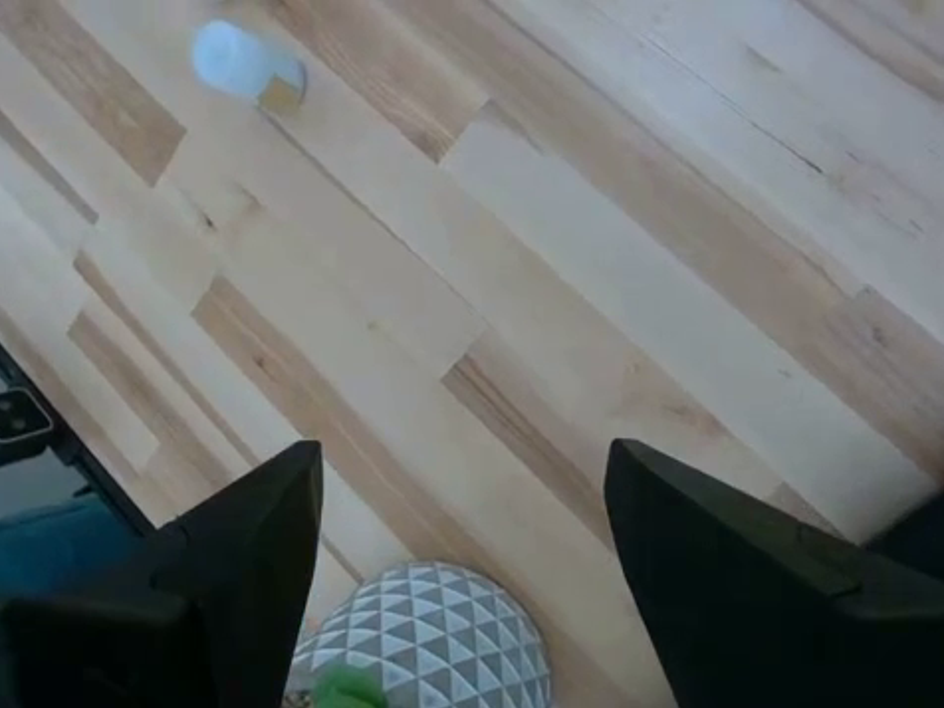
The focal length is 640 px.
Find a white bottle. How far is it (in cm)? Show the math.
Position in the image: (244, 66)
Endpoints: (195, 43), (301, 91)
Apparent span = √((301 - 195)² + (91 - 43)²) = 116 px
Real span ≈ 6.3 cm
Depth = focal length · real span / apparent span = 640 · 6.3 / 116 = 34.8 cm
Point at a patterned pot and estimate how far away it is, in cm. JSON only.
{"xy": [429, 625], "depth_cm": 30.3}
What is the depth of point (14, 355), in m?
0.490
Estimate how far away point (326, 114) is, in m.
0.369
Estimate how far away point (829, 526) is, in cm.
30.0
